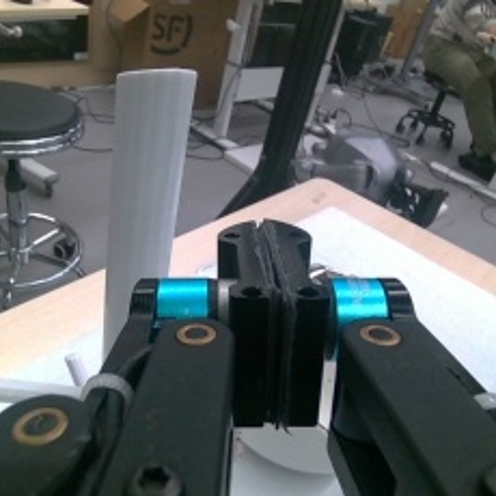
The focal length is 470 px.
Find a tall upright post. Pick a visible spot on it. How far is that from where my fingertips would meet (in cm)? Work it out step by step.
Where the fingertips would meet: at (257, 289), depth ≈ 11.4 cm
Tall upright post: at (147, 195), depth ≈ 13.2 cm
Ahead = object depth - fingertip depth = 13.2 - 11.4 = 1.8 cm
Right of the fingertips ≈ -2.9 cm
Down from the fingertips ≈ -2.5 cm
Straight-line distance = √(ahead² + right² + down²) = √(1.8² + (-2.9)² + (-2.5)²) = 4.2 cm
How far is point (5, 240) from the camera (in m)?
1.311
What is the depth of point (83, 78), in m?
2.605
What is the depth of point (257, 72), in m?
2.325
